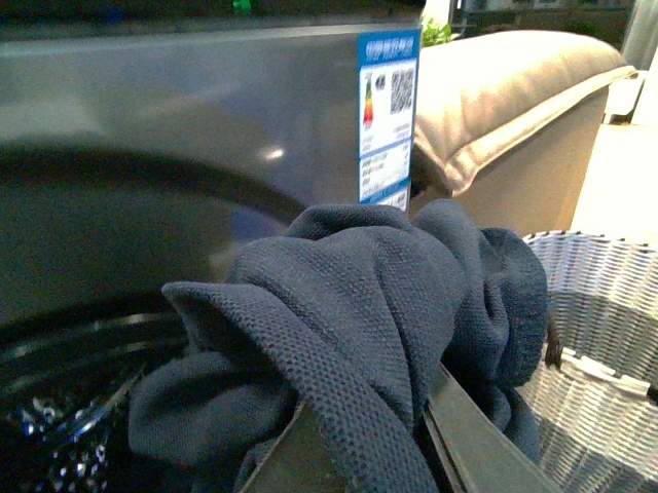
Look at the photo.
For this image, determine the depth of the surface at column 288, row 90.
20.0 cm
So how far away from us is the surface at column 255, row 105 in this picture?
19.1 cm
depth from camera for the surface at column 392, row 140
27.9 cm
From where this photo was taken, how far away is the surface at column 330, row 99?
22.2 cm
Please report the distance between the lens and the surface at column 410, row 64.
26.9 cm
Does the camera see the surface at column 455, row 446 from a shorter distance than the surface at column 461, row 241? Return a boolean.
true
